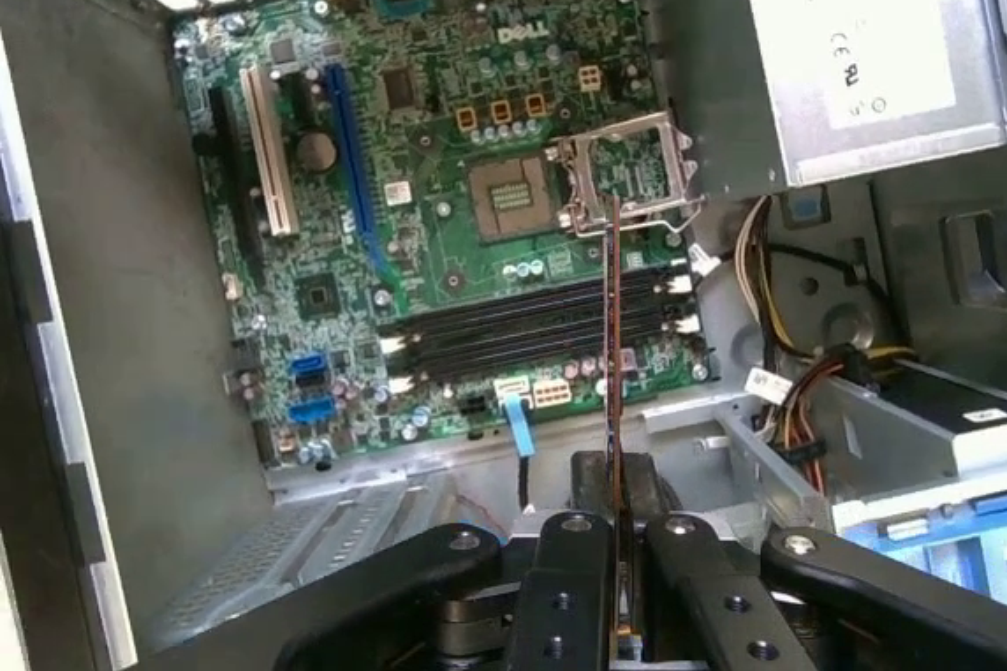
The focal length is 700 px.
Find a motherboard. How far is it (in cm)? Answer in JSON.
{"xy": [412, 159], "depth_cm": 36.5}
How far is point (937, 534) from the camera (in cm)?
22.2
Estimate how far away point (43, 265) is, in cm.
21.3
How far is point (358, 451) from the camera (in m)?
0.369
